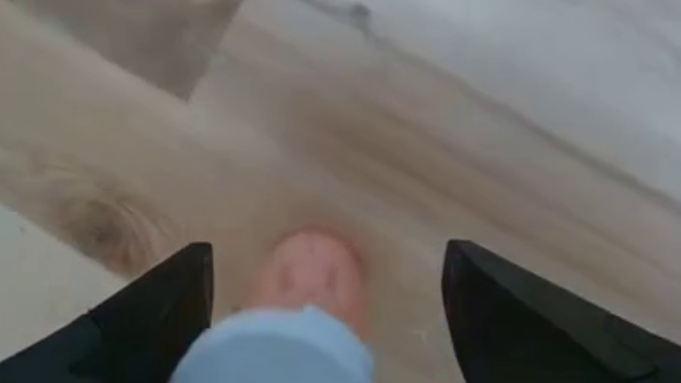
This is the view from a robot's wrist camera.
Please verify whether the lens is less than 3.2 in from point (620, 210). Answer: No.
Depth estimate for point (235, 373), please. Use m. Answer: 0.067
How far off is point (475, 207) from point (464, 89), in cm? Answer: 2.4
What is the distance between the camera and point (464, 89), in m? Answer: 0.116
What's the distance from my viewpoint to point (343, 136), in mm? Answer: 119
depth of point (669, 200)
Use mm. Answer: 118
